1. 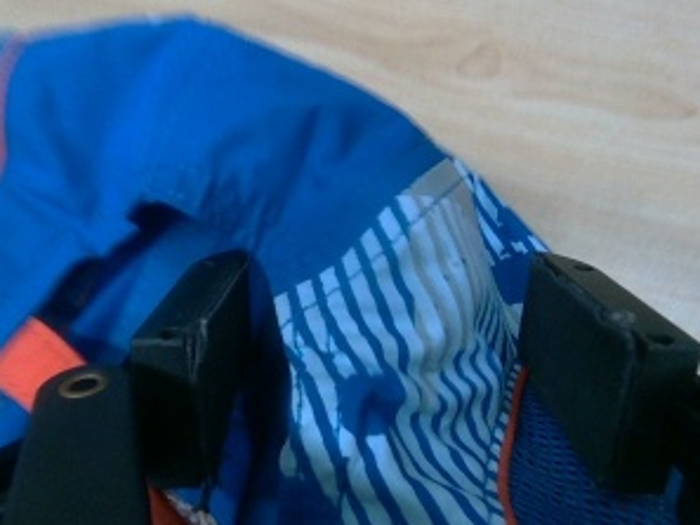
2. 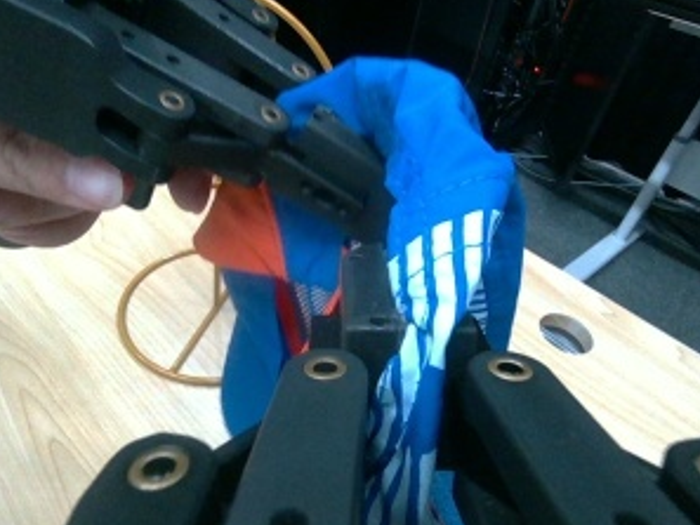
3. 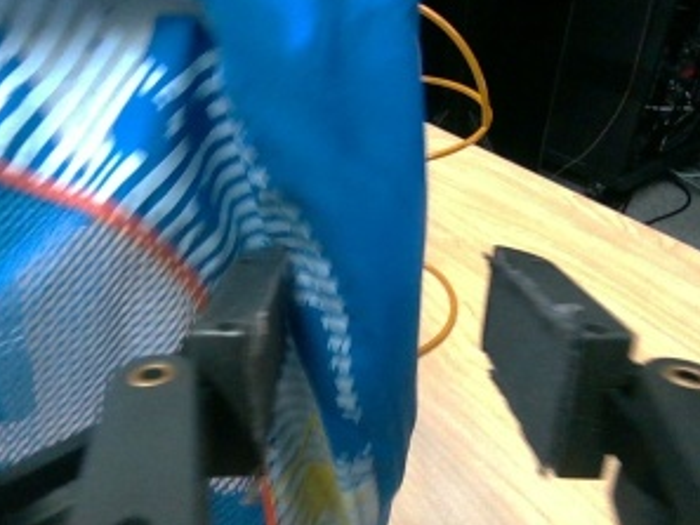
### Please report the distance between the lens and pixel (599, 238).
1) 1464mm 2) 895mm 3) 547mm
3) 547mm

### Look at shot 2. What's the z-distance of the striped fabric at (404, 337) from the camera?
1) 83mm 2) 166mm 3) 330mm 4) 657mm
1) 83mm

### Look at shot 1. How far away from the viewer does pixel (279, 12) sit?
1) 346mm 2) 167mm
2) 167mm

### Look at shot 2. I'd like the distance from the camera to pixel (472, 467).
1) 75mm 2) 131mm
1) 75mm

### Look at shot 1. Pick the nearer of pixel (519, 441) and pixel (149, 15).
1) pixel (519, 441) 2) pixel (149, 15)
1) pixel (519, 441)

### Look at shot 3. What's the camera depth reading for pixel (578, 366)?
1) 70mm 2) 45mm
1) 70mm

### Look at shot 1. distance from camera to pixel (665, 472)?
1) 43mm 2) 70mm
2) 70mm

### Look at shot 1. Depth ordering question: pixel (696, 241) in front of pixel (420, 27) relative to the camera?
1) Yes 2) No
1) Yes

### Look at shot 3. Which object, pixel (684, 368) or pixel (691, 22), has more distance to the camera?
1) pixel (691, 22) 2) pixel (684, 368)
1) pixel (691, 22)

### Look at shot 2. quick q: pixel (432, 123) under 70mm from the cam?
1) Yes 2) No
2) No

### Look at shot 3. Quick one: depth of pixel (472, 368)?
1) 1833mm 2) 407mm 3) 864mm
2) 407mm

